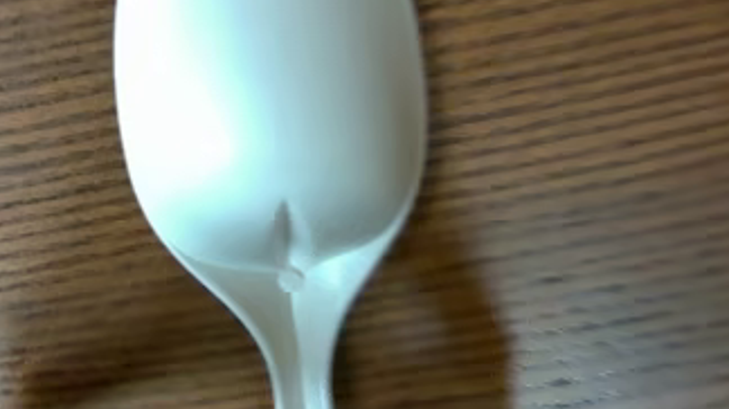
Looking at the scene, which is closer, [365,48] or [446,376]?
[365,48]

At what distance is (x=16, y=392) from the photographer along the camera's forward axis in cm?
9.7

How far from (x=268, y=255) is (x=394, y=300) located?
0.021 meters

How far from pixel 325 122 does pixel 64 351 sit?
49 mm

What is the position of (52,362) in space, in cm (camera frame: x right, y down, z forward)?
(-4.3, 2.2, 9.7)

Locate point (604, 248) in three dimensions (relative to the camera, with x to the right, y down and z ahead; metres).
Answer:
(0.032, 0.006, 0.105)

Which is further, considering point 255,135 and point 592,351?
point 592,351

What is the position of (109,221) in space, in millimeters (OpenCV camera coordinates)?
(-34, 2, 93)

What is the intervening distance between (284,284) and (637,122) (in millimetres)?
51

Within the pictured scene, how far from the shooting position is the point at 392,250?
0.100 m

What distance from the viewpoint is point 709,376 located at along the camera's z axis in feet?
0.372

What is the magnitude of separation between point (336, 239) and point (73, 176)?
3.5cm

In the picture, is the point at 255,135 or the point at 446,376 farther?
the point at 446,376

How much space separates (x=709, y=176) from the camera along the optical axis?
104 millimetres

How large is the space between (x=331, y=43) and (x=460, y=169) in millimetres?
26

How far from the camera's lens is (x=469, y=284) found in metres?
0.103

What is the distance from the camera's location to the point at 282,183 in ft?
0.280

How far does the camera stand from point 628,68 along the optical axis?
9.8 cm

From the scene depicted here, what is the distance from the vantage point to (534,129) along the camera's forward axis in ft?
0.322

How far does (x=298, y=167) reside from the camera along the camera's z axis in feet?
0.280

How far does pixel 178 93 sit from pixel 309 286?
0.030m
